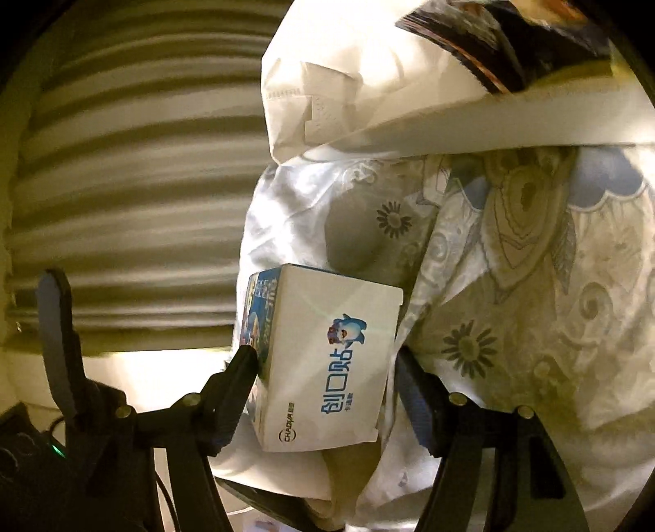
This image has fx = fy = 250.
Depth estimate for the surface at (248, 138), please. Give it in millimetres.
The surface at (248, 138) is at a depth of 806 millimetres.
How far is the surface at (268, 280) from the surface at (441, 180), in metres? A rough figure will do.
The Euclidean distance from the surface at (268, 280) to the surface at (441, 180) measures 0.10 metres.
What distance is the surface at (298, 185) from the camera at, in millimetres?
Relative to the camera, the surface at (298, 185) sits at a depth of 174 millimetres.
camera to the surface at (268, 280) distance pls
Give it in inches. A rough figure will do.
The distance from the camera to the surface at (268, 280) is 4 inches.
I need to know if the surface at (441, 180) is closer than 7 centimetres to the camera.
no
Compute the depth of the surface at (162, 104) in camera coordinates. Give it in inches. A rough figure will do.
The surface at (162, 104) sits 25 inches from the camera.
